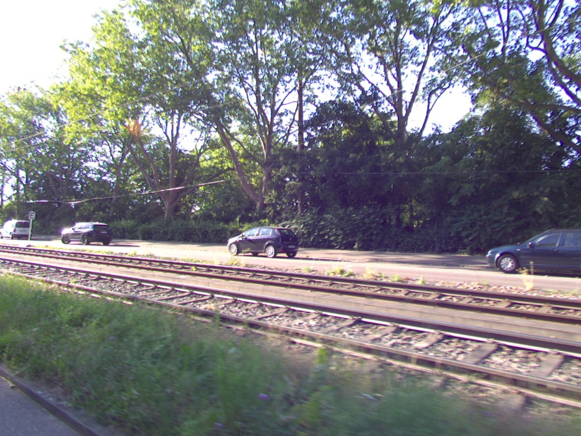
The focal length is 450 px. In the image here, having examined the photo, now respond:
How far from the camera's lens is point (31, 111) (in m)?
49.6

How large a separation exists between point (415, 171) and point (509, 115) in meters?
5.54

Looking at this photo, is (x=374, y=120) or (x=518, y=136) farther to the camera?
(x=374, y=120)

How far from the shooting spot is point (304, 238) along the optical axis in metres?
27.2

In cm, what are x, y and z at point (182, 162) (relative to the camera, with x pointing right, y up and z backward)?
(-1042, 525, -4409)

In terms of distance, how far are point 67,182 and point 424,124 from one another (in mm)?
42100

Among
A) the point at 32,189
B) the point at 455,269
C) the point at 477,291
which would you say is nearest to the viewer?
the point at 477,291

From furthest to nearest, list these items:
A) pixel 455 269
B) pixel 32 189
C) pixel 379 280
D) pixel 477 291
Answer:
1. pixel 32 189
2. pixel 455 269
3. pixel 379 280
4. pixel 477 291

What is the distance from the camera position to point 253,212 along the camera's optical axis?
33.9 metres

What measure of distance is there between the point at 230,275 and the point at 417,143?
579 inches

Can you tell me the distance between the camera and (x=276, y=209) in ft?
103

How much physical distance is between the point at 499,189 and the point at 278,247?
36.6 feet

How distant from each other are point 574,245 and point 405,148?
11.3 meters

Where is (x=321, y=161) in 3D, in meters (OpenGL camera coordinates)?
(1.75, 3.08, -25.31)

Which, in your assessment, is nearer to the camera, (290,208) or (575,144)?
(575,144)

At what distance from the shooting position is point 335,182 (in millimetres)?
25910

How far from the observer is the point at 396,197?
82.9 ft

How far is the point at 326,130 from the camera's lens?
1085 inches

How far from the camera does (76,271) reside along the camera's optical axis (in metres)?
12.9

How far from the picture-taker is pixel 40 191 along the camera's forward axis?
54.5 m

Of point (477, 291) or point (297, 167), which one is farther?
point (297, 167)

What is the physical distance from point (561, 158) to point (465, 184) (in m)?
4.24

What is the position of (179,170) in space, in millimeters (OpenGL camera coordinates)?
(-10344, 4303, -42659)
